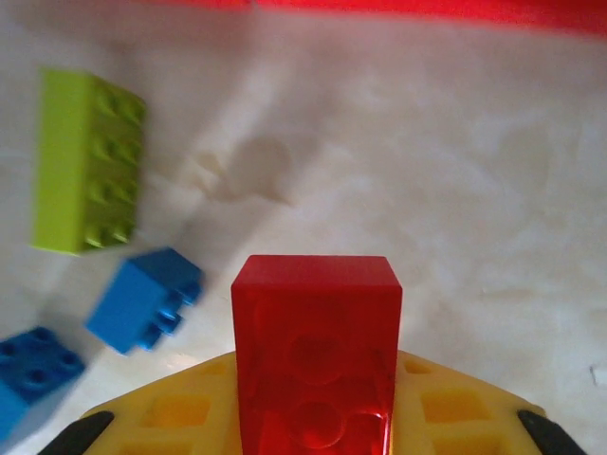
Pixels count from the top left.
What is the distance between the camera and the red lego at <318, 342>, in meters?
approximately 0.062 meters
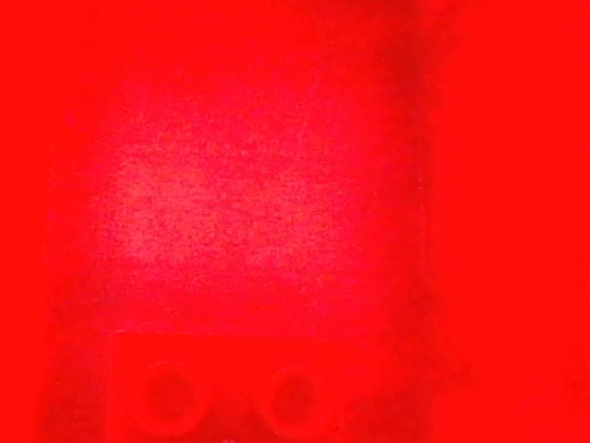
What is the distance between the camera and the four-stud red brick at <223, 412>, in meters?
approximately 0.078 meters
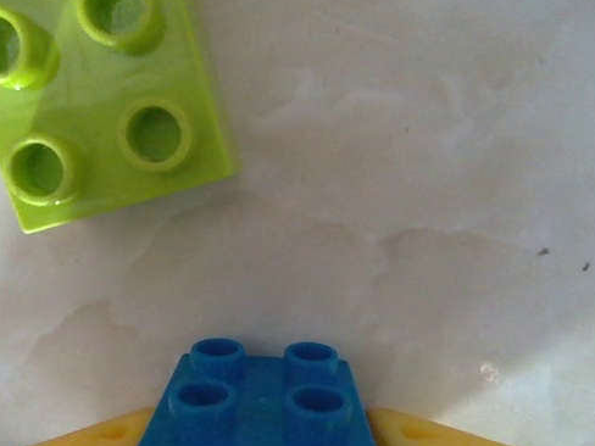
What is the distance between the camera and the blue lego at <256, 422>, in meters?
approximately 0.070 meters
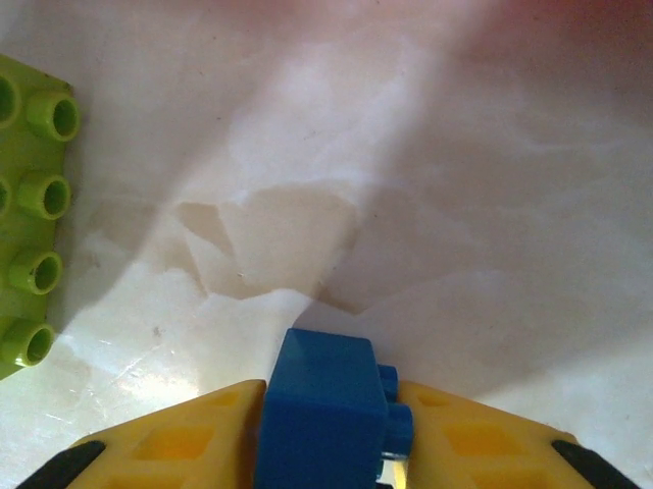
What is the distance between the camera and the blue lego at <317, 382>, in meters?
approximately 0.069 meters
